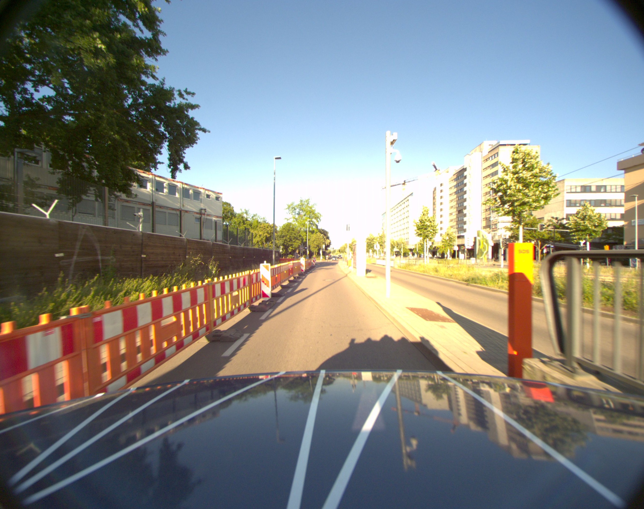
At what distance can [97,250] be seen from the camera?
6.36 metres

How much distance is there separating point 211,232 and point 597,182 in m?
89.3

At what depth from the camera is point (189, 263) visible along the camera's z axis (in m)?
9.73

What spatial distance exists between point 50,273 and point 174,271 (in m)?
3.78

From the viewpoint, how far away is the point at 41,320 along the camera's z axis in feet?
13.7

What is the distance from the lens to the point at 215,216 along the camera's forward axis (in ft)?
84.8

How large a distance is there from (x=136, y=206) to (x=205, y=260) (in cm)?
1285

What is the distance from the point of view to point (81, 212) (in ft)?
53.4

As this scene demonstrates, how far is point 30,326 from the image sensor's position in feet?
13.3

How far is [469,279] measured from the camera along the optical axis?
36.5 feet

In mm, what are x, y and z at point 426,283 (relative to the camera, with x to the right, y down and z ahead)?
(5498, 1408, 12037)

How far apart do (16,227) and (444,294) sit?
12.1m

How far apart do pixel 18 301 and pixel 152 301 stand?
2.39 m

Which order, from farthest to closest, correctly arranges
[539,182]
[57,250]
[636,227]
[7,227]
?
[636,227]
[539,182]
[57,250]
[7,227]

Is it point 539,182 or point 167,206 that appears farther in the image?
point 167,206

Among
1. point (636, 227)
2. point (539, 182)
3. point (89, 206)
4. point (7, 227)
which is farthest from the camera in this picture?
point (636, 227)

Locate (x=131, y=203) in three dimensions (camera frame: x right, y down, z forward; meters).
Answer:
(-15.95, -4.45, 18.83)

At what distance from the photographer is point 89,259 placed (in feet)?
20.2

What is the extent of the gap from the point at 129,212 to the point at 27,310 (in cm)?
1776

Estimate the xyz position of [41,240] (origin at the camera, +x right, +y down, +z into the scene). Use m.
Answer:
(-6.34, -0.38, 5.09)

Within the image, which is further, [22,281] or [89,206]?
[89,206]

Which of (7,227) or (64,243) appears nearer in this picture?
(7,227)

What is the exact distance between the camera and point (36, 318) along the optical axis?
13.9 feet
